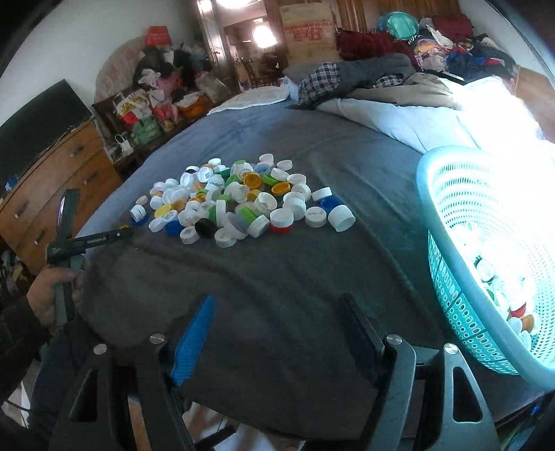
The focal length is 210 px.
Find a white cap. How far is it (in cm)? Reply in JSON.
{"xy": [342, 218], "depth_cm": 26.0}
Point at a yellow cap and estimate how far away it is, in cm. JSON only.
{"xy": [164, 209], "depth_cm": 35.7}
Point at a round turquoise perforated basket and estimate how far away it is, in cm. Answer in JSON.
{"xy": [447, 174], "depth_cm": 21.3}
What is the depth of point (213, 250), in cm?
27.7
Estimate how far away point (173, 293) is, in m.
0.235
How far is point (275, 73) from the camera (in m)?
3.303
